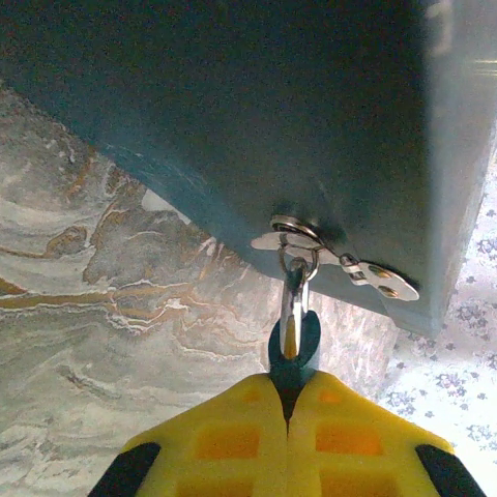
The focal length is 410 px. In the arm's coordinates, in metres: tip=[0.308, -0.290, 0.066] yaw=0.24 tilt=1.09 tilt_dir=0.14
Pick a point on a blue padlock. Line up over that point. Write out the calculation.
Blue padlock: pixel (297, 350)
Where the gripper would land: (125, 331)
Error right in the image ≈ 0.004 m
Error up in the image ≈ 0.013 m (measured in the arm's xy plane; from this camera angle, the point appears below the landing spot)
Image right, in the arm's axes = (cos(yaw), sin(yaw)) = (cos(0.24), sin(0.24)) = (0.971, 0.238)
Image up, in the arm's axes = (-sin(yaw), cos(yaw)) = (-0.238, 0.971)
Move = error right × image right + error up × image up = 0.004 × (0.971, 0.238) + 0.013 × (-0.238, 0.971) = (0.001, 0.014) m
New position = tip + move = (0.308, -0.290) + (0.001, 0.014) = (0.309, -0.276) m
Distance to move = √(0.001² + 0.014²) = 0.014 m
Lined up before the move (within 0.02 m)? 0.014 < 0.02, so yes
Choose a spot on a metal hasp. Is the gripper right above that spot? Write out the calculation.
Metal hasp: pixel (301, 240)
Where the gripper would land: (125, 331)
Error right in the image ≈ 0.019 m
Error up in the image ≈ 0.031 m
Image right, in the arm's axes = (cos(yaw), sin(yaw)) = (cos(0.24), sin(0.24)) = (0.971, 0.238)
Image up, in the arm's axes = (-sin(yaw), cos(yaw)) = (-0.238, 0.971)
Move = error right × image right + error up × image up = 0.019 × (0.971, 0.238) + 0.031 × (-0.238, 0.971) = (0.011, 0.035) m
New position = tip + move = (0.308, -0.290) + (0.011, 0.035) = (0.319, -0.255) m
Distance to move = √(0.011² + 0.035²) = 0.037 m
Lined up (within 0.02 m)? 0.037 ≥ 0.02, so no
